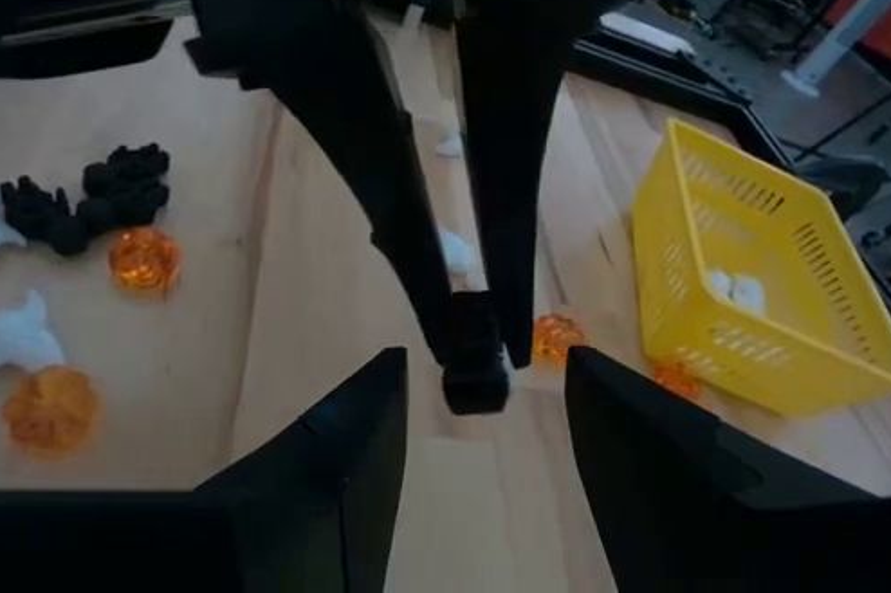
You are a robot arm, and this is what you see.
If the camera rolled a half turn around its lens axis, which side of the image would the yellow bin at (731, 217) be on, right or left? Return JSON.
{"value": "left"}

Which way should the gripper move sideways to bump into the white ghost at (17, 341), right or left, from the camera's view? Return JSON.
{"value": "left"}

